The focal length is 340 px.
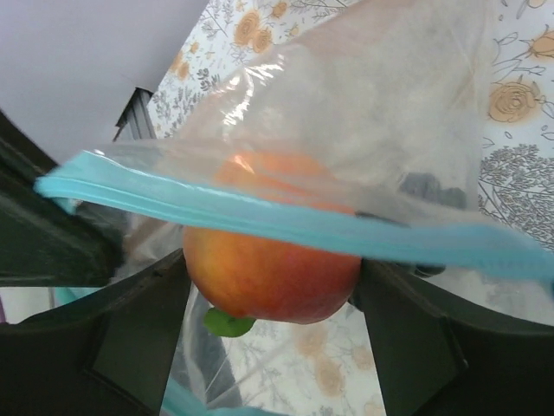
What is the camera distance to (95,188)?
0.071 meters

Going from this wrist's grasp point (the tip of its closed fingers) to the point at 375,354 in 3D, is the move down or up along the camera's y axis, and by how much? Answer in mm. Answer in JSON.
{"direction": "down", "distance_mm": 32}

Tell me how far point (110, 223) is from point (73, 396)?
0.134 ft

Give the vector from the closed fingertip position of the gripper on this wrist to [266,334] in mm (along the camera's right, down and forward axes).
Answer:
(-10, 104, 193)

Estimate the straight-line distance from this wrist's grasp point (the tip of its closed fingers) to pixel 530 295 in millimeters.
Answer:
166

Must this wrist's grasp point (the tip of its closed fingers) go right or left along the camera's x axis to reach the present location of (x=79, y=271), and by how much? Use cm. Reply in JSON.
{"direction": "left", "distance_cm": 4.9}

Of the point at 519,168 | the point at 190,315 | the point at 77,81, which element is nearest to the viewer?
the point at 519,168

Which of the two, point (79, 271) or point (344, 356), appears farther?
point (344, 356)

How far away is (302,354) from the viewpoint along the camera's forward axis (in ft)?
1.014

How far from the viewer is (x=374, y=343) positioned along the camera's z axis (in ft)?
0.402

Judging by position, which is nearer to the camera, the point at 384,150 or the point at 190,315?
the point at 384,150

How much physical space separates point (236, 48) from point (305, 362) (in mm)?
376

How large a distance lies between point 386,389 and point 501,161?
0.183m

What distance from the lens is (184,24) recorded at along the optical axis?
0.544m

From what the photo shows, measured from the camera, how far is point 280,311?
0.374 feet

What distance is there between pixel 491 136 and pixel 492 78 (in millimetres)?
41

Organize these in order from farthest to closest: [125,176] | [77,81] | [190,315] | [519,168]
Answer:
[77,81] → [190,315] → [519,168] → [125,176]

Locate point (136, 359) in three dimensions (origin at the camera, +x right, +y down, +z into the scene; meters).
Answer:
(-0.038, 0.040, 0.091)

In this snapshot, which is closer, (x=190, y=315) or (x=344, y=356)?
(x=344, y=356)

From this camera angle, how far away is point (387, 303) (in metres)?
0.107

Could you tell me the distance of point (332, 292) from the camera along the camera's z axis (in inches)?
4.60

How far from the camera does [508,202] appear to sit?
21.6cm

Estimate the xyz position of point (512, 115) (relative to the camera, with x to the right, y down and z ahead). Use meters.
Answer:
(0.154, -0.063, 0.220)

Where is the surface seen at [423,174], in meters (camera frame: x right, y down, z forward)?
(0.105, -0.027, 0.243)

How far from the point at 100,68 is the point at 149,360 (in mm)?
588

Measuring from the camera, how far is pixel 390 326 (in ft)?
0.344

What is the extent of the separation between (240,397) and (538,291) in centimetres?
28.9
